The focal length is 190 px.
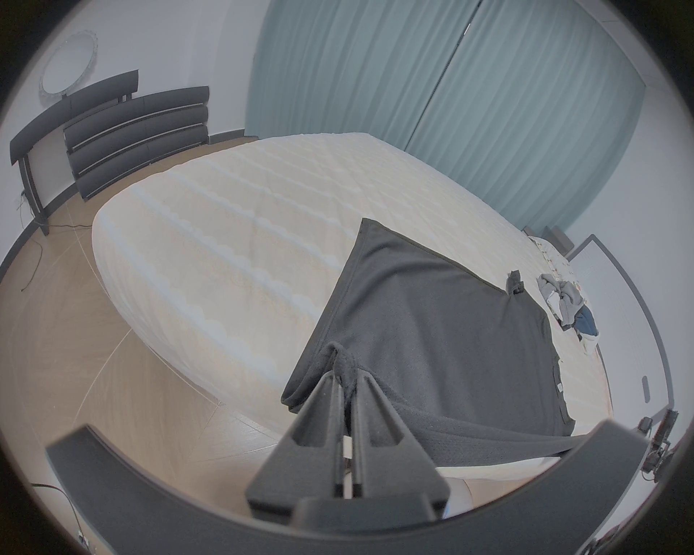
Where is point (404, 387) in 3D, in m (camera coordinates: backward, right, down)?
(-0.171, 0.060, 0.112)

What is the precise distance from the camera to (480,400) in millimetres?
189

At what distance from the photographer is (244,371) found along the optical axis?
14.8 centimetres

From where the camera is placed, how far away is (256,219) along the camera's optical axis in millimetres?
254

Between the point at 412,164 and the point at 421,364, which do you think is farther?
the point at 412,164

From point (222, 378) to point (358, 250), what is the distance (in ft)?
0.768

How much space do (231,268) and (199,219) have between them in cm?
10.8

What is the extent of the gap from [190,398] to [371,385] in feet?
2.011

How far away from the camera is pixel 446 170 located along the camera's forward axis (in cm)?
128.0

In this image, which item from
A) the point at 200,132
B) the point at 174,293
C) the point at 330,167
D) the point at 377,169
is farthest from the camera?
the point at 200,132

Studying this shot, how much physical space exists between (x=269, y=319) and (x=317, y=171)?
390mm

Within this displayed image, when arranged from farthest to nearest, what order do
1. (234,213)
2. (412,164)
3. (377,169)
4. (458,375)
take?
(412,164), (377,169), (234,213), (458,375)

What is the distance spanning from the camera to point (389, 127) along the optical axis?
4.019 ft

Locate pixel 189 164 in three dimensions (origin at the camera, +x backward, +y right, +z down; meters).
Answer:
(-0.286, -0.333, -0.243)

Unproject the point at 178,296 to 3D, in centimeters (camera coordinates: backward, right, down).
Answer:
(-15.4, -17.4, 1.9)

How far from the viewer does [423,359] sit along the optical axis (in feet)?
0.656

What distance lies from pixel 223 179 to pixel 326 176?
0.230 metres

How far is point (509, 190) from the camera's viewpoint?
1.168 metres

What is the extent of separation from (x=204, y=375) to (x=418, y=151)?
1731mm

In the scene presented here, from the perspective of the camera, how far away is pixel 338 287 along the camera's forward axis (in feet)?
0.745

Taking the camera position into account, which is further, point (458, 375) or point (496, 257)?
point (496, 257)

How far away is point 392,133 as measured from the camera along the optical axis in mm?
1248

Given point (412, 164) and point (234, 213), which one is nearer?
point (234, 213)
